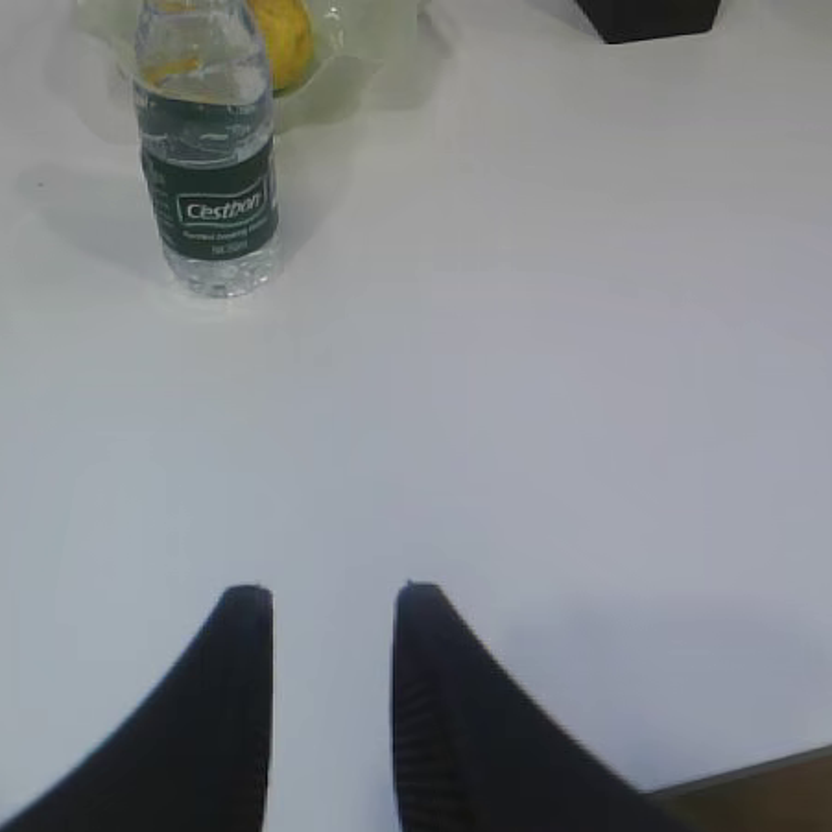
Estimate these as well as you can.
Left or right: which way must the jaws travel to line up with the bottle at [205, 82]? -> left
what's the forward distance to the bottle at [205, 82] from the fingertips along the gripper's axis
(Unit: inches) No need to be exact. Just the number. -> 11
